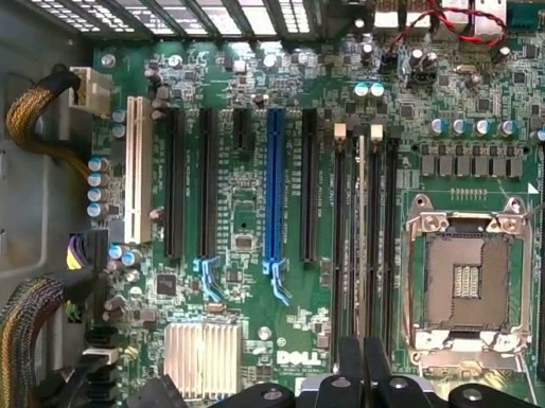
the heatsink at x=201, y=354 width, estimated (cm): 4.6
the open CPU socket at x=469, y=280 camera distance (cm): 25.1
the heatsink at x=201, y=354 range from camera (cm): 25.1
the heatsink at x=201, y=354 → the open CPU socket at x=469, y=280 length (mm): 167
